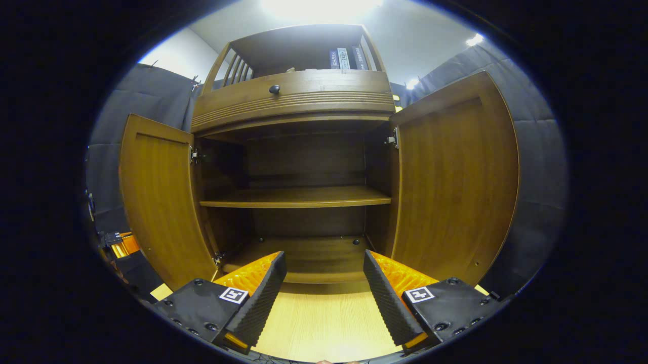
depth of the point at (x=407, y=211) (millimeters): 304
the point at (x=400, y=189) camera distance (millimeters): 326
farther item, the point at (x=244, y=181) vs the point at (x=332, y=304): point at (x=244, y=181)
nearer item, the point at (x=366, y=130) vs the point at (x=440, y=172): point at (x=440, y=172)
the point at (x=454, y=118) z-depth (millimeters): 142
